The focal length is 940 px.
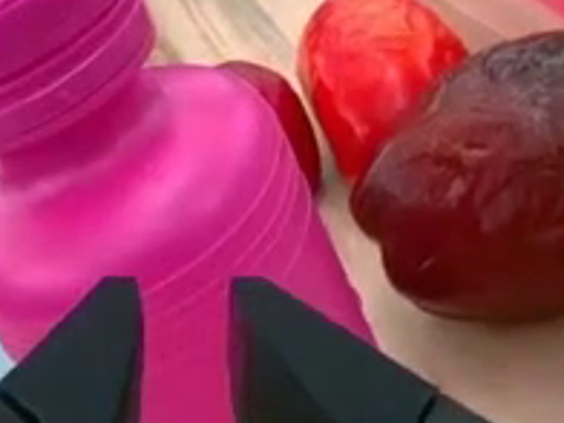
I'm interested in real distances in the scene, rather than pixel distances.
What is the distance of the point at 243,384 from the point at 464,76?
0.651 ft

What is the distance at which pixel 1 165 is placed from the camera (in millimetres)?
171

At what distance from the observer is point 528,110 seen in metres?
0.263

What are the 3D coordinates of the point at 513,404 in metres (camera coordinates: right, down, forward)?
(0.062, 0.053, 0.278)

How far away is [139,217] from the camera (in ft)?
0.536

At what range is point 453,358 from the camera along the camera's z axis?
297mm

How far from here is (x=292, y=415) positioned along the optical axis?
82 mm

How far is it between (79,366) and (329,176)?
1.022 ft

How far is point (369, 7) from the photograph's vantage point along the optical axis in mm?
366

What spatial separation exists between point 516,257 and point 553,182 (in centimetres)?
2.2

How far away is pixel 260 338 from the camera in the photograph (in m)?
0.091

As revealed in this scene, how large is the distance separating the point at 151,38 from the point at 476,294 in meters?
0.142

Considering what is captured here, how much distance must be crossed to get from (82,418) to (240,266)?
10.2 centimetres

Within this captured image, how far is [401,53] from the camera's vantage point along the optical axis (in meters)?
0.344

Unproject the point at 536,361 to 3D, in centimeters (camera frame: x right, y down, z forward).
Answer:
(7.0, 4.2, 28.6)

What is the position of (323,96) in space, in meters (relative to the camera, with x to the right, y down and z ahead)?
(0.014, -0.044, 0.359)

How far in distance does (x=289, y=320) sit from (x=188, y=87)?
0.308 feet

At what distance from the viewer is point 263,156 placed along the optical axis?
0.177 metres
